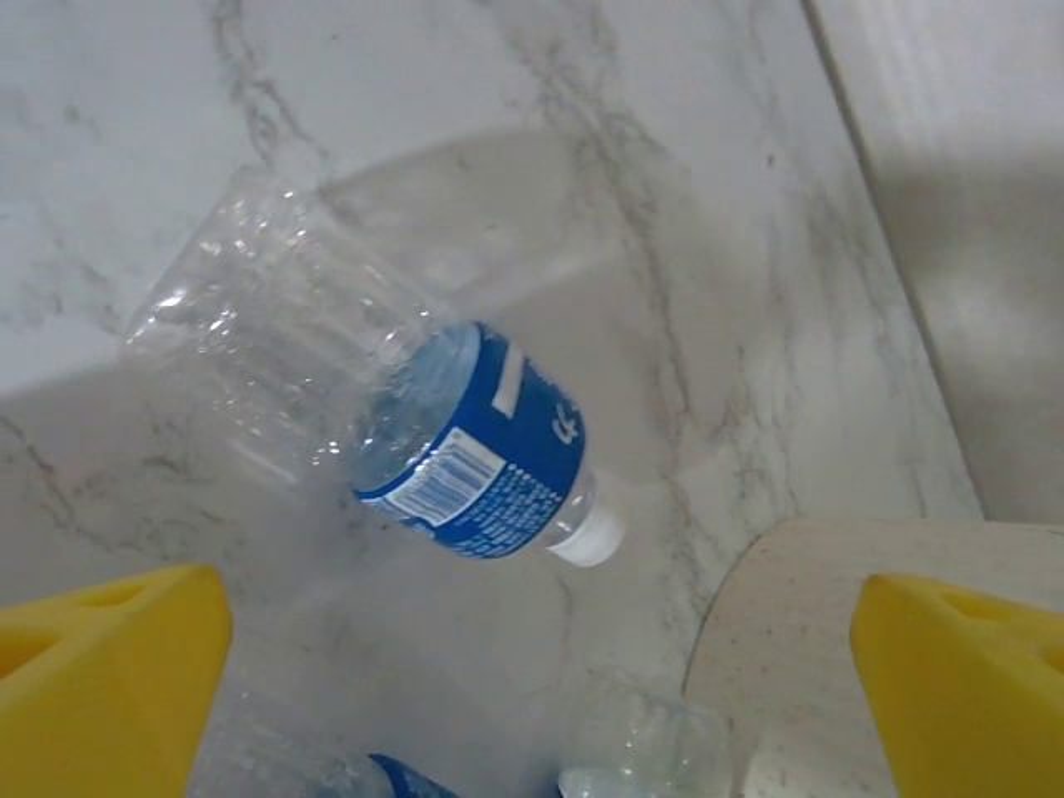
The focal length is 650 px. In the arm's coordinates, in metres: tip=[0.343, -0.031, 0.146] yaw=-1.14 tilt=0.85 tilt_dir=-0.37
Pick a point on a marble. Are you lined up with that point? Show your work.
Marble: pixel (717, 251)
Going straight down, the gripper lands at: (261, 502)
Error right in the picture ≈ 0.222 m
Error up in the picture ≈ 0.115 m
Picture right, in the arm's axes = (cos(yaw), sin(yaw)) = (cos(-1.14), sin(-1.14)) = (0.418, -0.909)
Picture up, in the arm's axes = (-sin(yaw), cos(yaw)) = (0.909, 0.418)
Move = error right * picture right + error up * picture up = 0.222 * (0.418, -0.909) + 0.115 * (0.909, 0.418) = (0.197, -0.154) m
Goal = tip + move = (0.343, -0.031) + (0.197, -0.154) = (0.540, -0.185) m
Distance to move = sqrt(0.197^2 + (-0.154)^2) = 0.250 m
Lined up (within 0.02 m)? 0.250 >= 0.02, so no
